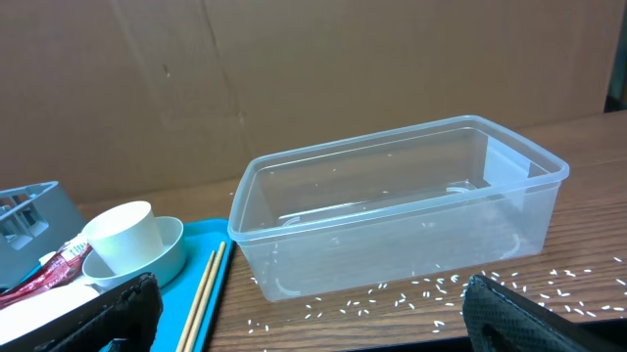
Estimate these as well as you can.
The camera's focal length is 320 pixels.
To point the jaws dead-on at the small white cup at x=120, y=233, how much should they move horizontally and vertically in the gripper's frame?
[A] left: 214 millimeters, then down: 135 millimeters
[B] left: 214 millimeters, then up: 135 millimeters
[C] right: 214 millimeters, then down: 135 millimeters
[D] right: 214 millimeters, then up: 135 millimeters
A
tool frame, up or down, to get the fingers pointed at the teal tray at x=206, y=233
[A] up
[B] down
B
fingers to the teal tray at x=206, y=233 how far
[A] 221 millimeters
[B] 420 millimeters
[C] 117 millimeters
B
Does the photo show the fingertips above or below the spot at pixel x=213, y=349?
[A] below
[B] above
B
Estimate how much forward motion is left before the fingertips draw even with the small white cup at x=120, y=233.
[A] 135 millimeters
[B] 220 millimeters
B
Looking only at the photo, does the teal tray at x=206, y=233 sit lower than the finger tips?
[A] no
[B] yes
A
